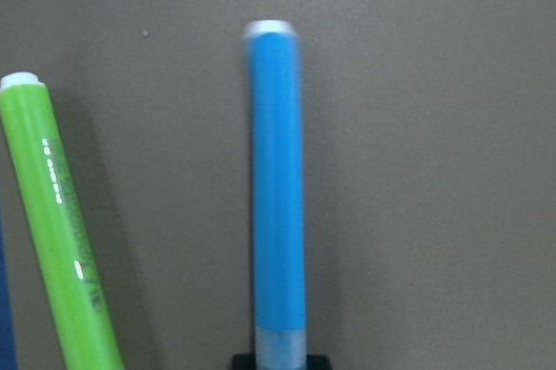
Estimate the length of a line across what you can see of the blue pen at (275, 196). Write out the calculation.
Actual span ~ 1.5 cm
Endpoints: (253, 197), (302, 195)
Apparent span = sqrt((302 - 253)**2 + (197 - 195)**2) = 49 px
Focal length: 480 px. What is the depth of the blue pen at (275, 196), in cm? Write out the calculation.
Depth = focal length * actual span / apparent span = 480 * 1.5 / 49 = 14.7 cm
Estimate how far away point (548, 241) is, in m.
0.163
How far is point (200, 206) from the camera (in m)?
0.162
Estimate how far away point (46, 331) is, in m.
0.153
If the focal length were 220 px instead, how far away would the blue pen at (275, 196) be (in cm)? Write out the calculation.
Depth = focal length * actual span / apparent span = 220 * 1.5 / 49 = 6.7 cm
